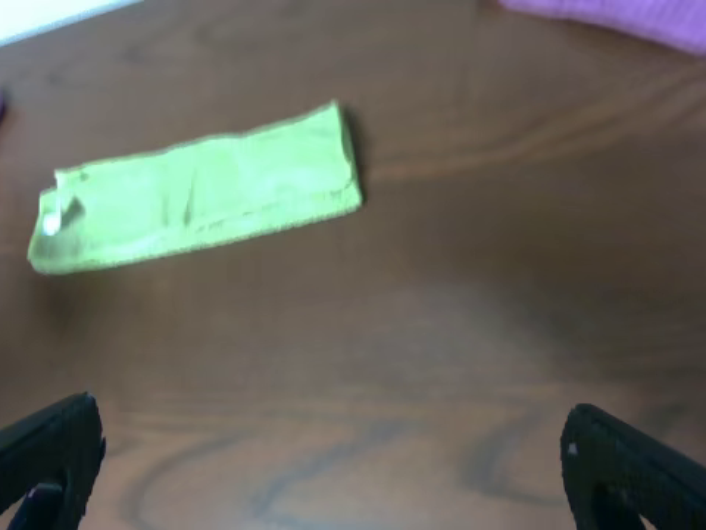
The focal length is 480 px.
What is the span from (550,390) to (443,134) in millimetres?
208

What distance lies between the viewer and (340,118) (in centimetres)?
38.2

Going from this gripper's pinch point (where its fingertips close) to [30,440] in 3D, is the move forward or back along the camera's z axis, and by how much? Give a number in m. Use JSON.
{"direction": "back", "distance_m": 0.024}

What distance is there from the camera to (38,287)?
1.392 ft

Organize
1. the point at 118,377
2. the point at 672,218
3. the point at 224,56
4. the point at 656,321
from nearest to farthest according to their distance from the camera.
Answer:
the point at 656,321
the point at 672,218
the point at 118,377
the point at 224,56

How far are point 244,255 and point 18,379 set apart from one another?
22.3cm

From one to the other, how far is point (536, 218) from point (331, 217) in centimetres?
15.0

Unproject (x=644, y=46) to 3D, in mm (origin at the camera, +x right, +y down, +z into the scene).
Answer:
(224, -168, 374)

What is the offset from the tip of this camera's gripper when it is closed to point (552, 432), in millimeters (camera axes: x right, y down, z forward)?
(121, 63, 188)

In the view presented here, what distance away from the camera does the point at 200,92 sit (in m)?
0.48

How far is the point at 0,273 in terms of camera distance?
444mm

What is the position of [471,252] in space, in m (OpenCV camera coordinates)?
(0.083, -0.009, 0.340)

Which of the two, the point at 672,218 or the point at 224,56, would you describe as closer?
the point at 672,218

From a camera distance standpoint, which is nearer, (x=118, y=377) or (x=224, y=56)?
(x=118, y=377)

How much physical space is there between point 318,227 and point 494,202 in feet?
0.44

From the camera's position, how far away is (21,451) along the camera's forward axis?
0.227 feet

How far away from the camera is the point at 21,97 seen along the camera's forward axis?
0.56 meters

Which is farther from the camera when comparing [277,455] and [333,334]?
[333,334]

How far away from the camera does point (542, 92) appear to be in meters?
0.38

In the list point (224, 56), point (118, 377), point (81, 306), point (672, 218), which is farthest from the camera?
point (224, 56)

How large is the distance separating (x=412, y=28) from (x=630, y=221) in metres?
0.26

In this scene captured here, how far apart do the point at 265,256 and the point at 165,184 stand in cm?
11.8

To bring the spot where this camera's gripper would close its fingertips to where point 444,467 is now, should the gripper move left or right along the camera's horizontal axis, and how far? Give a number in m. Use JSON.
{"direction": "right", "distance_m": 0.060}

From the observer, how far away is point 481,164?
1.203ft

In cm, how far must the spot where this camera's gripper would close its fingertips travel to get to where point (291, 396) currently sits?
24.3

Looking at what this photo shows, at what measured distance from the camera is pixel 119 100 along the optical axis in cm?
50.6

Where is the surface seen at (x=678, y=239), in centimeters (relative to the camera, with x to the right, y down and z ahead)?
(20.6, -1.6, 31.1)
